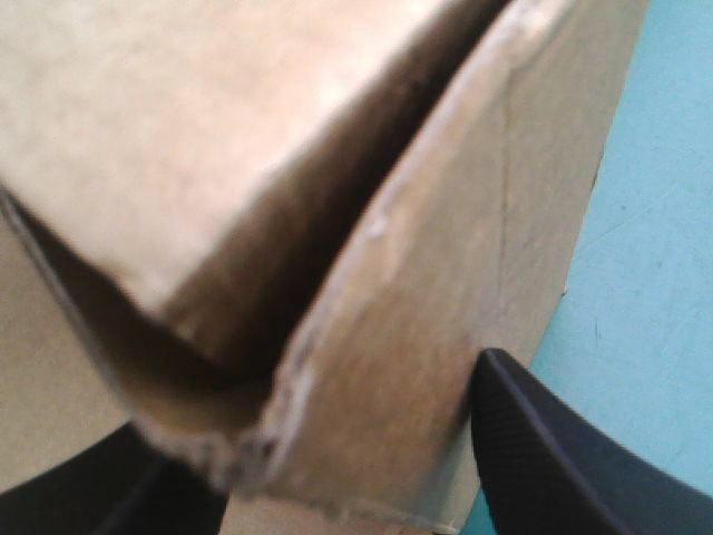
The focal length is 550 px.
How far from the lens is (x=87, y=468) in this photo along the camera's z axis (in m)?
0.072

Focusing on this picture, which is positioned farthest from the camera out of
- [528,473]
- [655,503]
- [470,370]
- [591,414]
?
[591,414]

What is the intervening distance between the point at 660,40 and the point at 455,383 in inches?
9.30

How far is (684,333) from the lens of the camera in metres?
0.204

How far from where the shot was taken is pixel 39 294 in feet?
0.897

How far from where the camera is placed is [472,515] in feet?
0.637

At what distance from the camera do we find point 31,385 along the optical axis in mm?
254

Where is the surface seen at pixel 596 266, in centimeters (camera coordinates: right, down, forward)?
(9.7, 1.0, 22.2)

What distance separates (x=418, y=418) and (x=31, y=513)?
0.183ft

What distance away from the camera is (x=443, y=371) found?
0.094 metres

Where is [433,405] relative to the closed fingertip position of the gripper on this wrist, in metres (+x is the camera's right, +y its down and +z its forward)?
(0.012, -0.003, -0.025)

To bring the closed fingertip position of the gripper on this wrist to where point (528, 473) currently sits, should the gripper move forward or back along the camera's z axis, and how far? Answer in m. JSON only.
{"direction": "back", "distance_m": 0.033}

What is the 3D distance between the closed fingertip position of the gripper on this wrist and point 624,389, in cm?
12.5

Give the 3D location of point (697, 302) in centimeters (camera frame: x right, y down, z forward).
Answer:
(12.8, 2.3, 20.8)

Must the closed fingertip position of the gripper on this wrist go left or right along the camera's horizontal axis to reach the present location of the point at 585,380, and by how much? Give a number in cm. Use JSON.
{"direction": "right", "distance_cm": 8.3}

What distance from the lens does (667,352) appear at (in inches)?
7.98

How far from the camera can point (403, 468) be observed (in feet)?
0.319

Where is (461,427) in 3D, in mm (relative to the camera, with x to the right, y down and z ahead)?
(24, 43, 127)

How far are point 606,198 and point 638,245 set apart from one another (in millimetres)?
24

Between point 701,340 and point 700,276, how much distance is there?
0.025m

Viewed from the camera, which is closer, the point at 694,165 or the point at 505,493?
the point at 505,493

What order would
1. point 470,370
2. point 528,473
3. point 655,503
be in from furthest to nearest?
point 470,370 > point 528,473 > point 655,503

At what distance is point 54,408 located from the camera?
247mm

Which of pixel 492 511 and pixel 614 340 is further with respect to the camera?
pixel 614 340

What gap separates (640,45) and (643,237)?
10.3cm

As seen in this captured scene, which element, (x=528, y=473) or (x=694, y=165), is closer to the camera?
(x=528, y=473)

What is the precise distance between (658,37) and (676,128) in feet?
0.175
